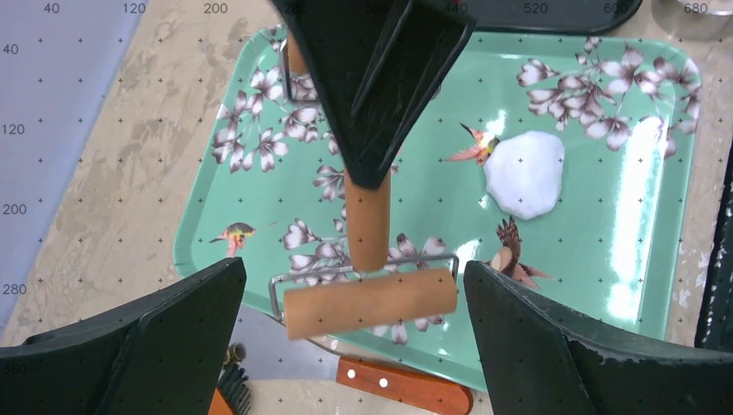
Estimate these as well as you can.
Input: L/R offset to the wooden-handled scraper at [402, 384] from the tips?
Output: Probably 3.2 centimeters right.
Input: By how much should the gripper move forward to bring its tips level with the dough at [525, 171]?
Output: 14.2 centimeters from the fingertips.
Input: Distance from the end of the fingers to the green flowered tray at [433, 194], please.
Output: I estimate 20.8 centimeters.
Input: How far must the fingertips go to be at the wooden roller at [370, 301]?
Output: Looks like 7.0 centimeters.
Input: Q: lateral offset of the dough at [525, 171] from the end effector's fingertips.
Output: Just about 13.2 centimeters right.
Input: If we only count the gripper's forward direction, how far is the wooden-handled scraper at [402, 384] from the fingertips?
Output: I'd say 1.4 centimeters.
